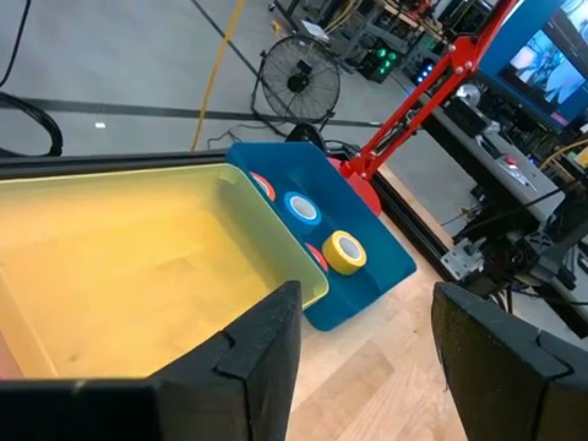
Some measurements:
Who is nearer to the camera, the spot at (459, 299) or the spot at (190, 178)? the spot at (459, 299)
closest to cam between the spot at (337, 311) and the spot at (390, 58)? the spot at (337, 311)
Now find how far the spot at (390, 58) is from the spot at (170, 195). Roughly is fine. 185 inches
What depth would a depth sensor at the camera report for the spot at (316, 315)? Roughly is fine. 18 inches
